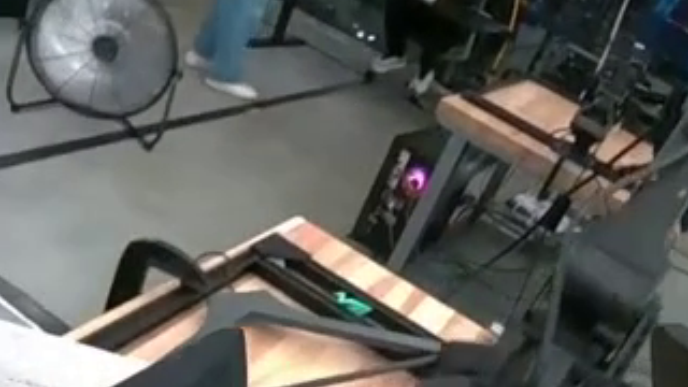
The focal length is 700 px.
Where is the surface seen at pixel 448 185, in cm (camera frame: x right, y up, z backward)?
(33.1, 2.2, -218.4)

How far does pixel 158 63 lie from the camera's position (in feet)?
9.559

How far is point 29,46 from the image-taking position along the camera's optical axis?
2816 millimetres

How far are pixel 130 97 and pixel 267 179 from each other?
2.138 ft

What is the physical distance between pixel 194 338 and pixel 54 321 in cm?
136.5

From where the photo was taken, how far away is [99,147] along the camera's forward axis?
284.2cm

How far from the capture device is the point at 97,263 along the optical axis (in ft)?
7.209

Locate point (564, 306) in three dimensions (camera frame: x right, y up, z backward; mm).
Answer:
(157, -80, -482)

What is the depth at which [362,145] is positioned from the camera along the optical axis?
3.893 metres

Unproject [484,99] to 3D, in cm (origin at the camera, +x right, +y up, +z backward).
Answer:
(44.5, 29.2, -218.6)

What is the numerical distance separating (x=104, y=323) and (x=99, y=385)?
0.347 metres

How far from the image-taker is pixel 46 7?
9.206ft

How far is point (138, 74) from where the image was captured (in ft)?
9.516

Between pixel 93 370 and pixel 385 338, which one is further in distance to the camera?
pixel 385 338

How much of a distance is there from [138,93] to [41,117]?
1.289ft

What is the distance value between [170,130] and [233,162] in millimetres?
328

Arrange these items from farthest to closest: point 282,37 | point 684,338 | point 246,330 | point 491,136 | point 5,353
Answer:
1. point 282,37
2. point 491,136
3. point 246,330
4. point 5,353
5. point 684,338

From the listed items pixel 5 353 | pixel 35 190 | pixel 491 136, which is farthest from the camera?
pixel 35 190

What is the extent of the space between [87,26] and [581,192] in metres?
2.014

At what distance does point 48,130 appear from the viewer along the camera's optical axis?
2816 mm

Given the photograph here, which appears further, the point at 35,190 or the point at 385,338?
the point at 35,190

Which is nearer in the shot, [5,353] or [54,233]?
[5,353]

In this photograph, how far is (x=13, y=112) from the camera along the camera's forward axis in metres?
2.838
